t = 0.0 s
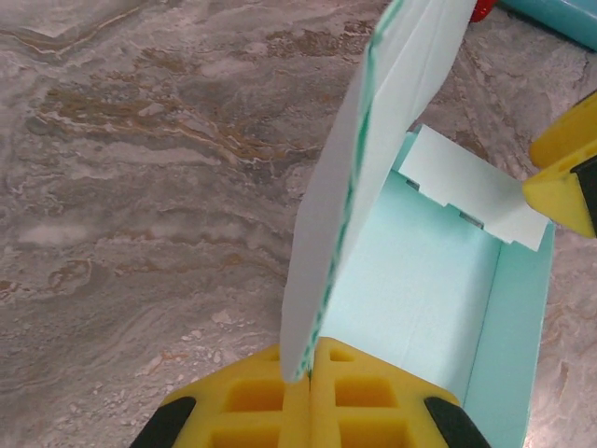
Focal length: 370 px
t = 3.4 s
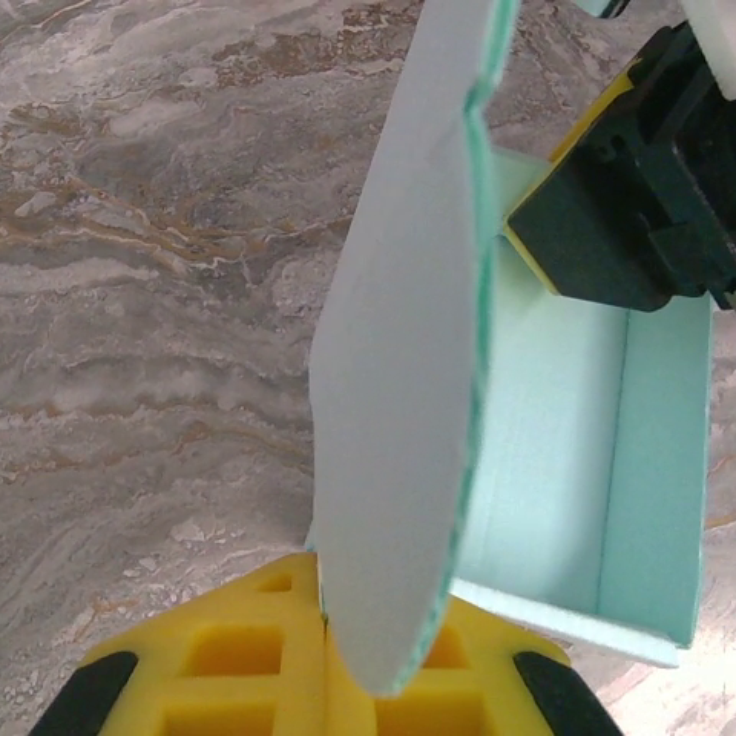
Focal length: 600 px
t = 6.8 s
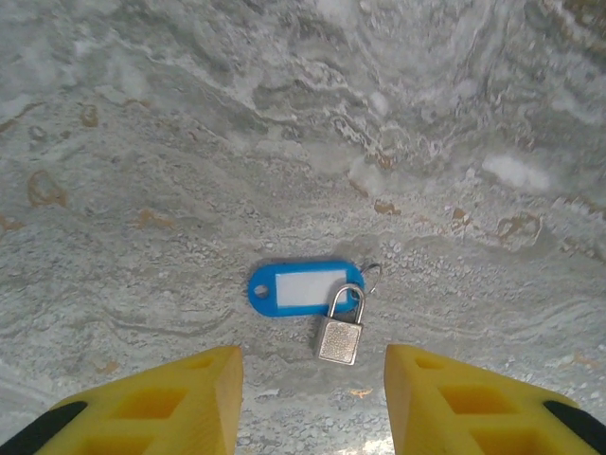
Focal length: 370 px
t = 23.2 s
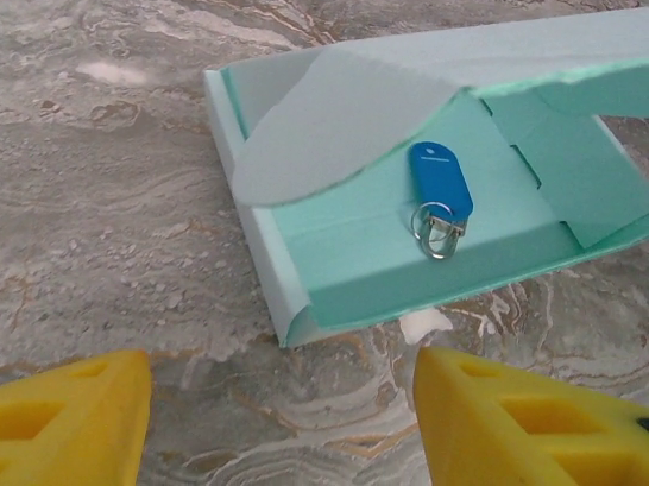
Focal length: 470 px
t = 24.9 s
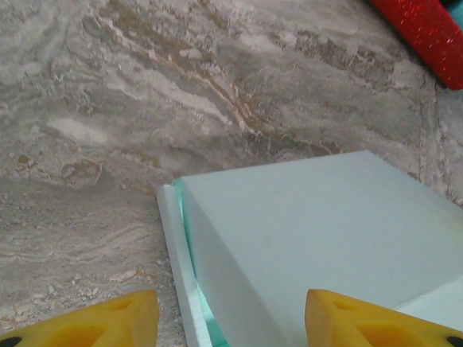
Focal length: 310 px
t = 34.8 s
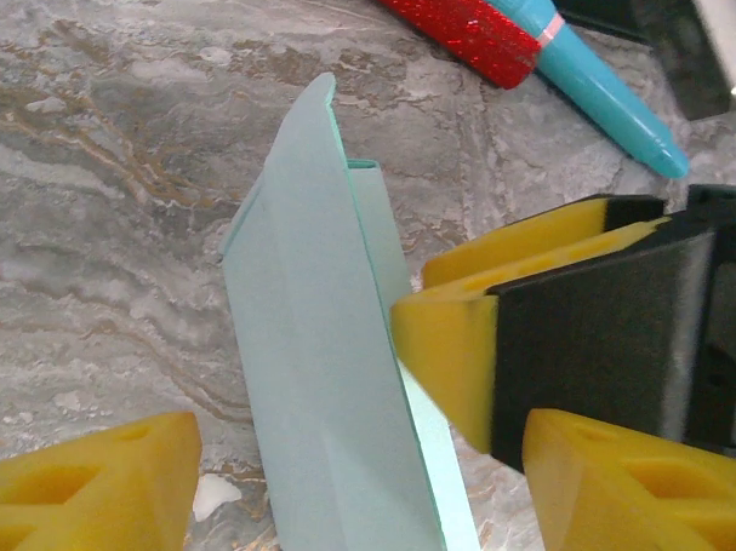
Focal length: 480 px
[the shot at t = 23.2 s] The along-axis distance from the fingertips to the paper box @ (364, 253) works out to 97 mm.
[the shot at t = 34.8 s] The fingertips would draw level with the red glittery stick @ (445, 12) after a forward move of 292 mm.
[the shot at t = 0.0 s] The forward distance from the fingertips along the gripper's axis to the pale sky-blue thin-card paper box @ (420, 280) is 121 mm.
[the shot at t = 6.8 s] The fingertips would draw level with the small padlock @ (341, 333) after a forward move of 52 mm.
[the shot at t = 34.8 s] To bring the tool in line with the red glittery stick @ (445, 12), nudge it right.
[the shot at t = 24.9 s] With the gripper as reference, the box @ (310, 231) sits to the right.
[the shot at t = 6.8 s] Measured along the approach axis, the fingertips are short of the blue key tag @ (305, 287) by 62 mm.
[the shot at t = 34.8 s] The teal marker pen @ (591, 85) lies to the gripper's right.
